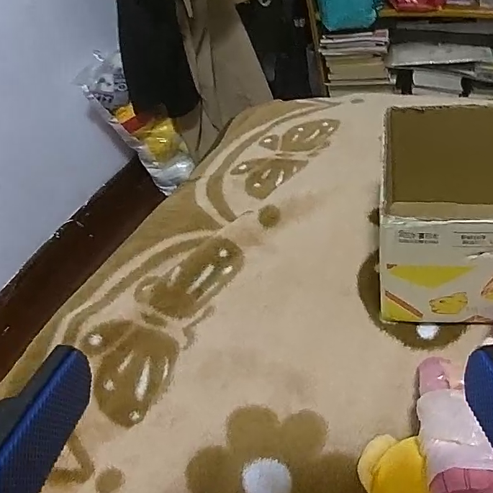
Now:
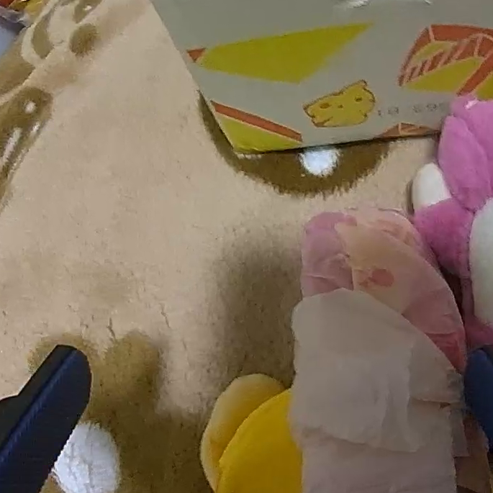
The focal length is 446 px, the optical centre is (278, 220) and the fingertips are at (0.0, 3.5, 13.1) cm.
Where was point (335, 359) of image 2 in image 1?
[445, 415]
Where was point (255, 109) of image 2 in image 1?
[406, 298]
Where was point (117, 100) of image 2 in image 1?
[301, 268]
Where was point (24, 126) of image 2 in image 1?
[216, 264]
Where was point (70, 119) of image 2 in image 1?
[265, 273]
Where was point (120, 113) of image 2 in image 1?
[304, 278]
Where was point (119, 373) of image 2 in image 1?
[294, 432]
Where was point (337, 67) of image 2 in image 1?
[453, 284]
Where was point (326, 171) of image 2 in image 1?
[430, 337]
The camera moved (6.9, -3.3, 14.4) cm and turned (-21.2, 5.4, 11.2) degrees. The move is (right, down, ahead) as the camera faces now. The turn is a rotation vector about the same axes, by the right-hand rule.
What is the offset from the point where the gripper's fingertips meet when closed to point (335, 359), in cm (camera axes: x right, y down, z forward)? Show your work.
Match in image 1: (445, 415)
Lens distortion: too large to triangulate
Depth ≈ 11.0 cm
Right of the camera ≈ 1.5 cm
Down from the camera ≈ 3.6 cm
Offset = (right, down, depth) - fingertips = (1.5, 3.6, 11.0) - (0.0, 3.5, 13.1) = (1.5, 0.1, -2.1) cm
Would closing now pinch that exact spot? yes
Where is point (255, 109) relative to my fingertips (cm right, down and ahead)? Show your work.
Match in image 1: (406, 298)
Lens distortion: too large to triangulate
Depth ≈ 16.8 cm
Right of the camera = (x - centre x) · depth / focal length = (255 - 278) · 16.8 / 446 = -0.9 cm
Down from the camera = (y - centre y) · depth / focal length = (109 - 220) · 16.8 / 446 = -4.2 cm
Offset = (right, down, depth) - fingertips = (-0.9, -4.2, 16.8) - (0.0, 3.5, 13.1) = (-0.9, -7.7, 3.7) cm
Would closing now pinch that exact spot? no
